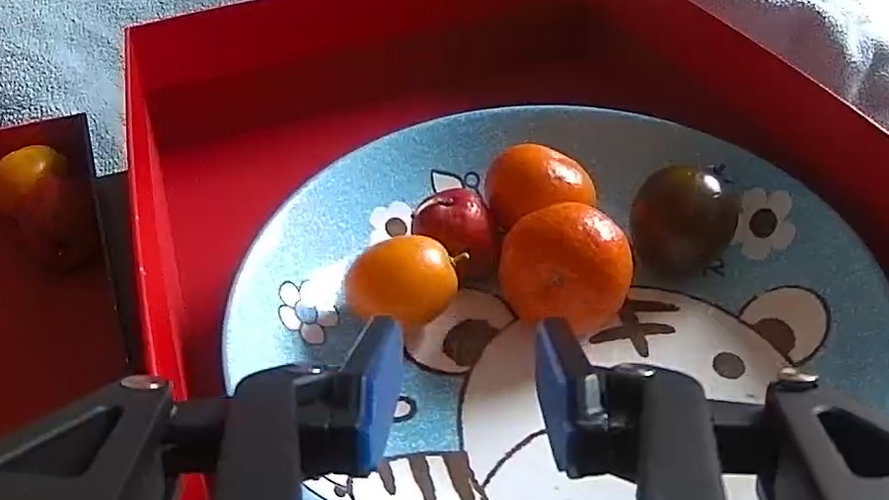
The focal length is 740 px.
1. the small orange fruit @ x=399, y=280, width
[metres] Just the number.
0.03
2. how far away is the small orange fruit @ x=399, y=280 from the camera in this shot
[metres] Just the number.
0.22
